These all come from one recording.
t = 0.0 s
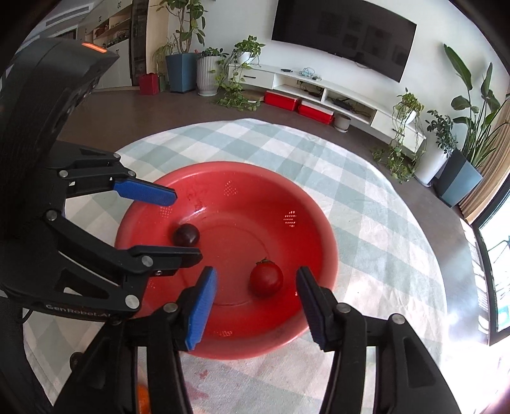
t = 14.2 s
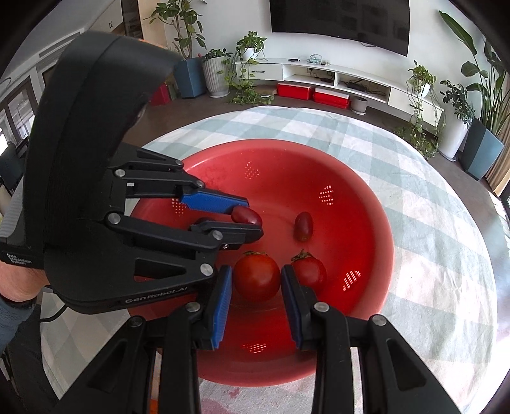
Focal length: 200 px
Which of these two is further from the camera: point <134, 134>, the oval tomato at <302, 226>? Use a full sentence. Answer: Out of point <134, 134> and the oval tomato at <302, 226>, the one further from the camera is point <134, 134>.
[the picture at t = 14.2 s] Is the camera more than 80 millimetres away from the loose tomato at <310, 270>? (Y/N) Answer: Y
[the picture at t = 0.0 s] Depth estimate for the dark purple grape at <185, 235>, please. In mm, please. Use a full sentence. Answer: The dark purple grape at <185, 235> lies at roughly 188 millimetres from the camera.
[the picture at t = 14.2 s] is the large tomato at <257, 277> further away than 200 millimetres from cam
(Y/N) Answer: N
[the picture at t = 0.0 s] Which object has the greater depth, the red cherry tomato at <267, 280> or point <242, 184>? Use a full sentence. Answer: Measured from the camera, the farther of the red cherry tomato at <267, 280> and point <242, 184> is point <242, 184>.
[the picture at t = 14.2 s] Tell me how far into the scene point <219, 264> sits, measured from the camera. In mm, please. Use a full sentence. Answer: Point <219, 264> sits 167 millimetres from the camera.
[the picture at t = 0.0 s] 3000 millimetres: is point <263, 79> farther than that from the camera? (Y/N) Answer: N
